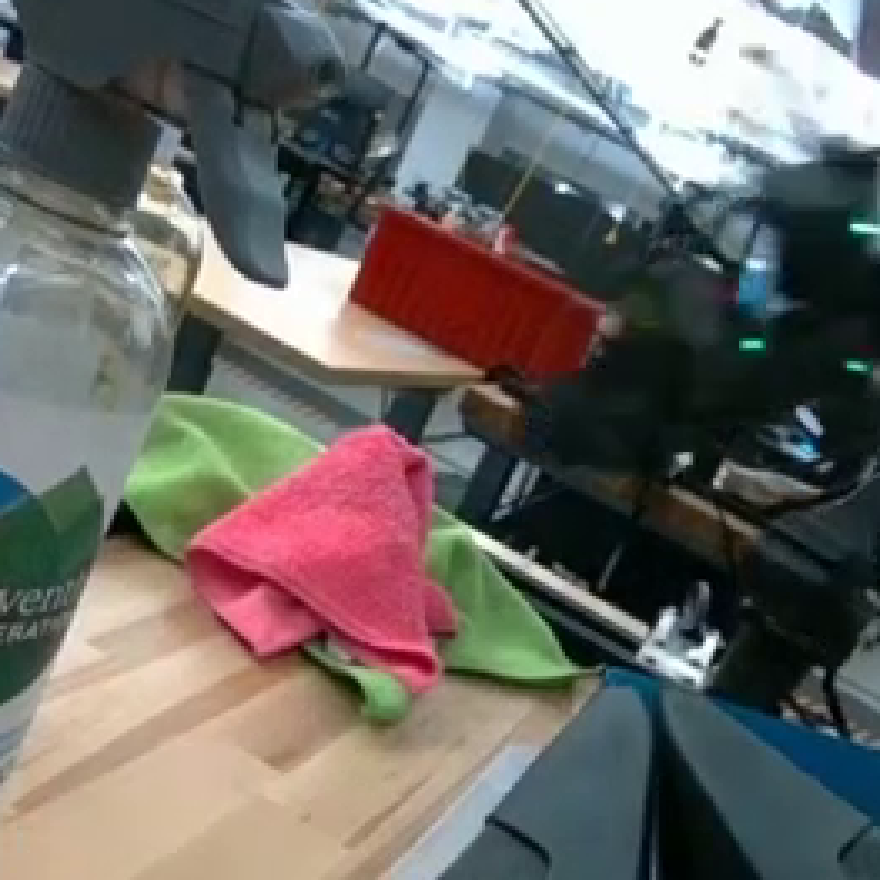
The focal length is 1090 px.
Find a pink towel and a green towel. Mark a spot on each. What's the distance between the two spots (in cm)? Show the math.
Pink towel: pixel (309, 560), depth: about 60.0 cm
Green towel: pixel (222, 450), depth: about 68.3 cm
Gap across the image: about 10.1 cm
Depth gap = 68.3 - 60.0 = 8.3 cm
Straight-line distance = sqrt(gap across the image^2 + depth gap^2) = sqrt(10.1^2 + 8.3^2) = 13.1 cm
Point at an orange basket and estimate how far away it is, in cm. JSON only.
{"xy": [490, 309], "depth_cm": 220.6}
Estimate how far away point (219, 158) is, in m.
0.22
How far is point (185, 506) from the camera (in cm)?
63.5
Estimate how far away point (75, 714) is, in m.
0.45
